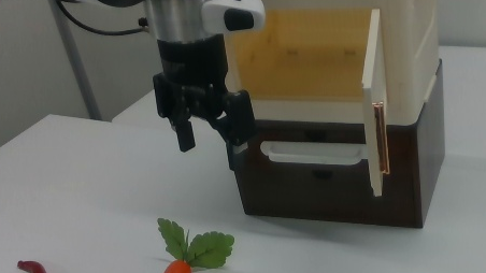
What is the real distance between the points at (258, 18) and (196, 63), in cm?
8.6
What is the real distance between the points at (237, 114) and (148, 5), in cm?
15.0
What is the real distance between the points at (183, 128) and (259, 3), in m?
0.20
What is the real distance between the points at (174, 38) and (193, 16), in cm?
3.2
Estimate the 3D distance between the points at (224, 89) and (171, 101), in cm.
11.5
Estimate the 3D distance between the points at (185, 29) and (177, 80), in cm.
6.5
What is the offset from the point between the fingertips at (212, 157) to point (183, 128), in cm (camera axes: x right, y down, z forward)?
-3.8, -3.8, 0.5
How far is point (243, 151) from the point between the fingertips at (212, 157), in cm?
6.1
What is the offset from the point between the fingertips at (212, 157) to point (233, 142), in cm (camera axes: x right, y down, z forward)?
3.6, -1.6, -5.8
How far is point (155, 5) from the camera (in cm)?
69.6
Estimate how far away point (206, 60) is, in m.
0.74
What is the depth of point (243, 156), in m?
0.80
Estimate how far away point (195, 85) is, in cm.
74.6
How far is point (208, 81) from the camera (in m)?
0.75
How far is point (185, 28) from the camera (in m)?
0.70
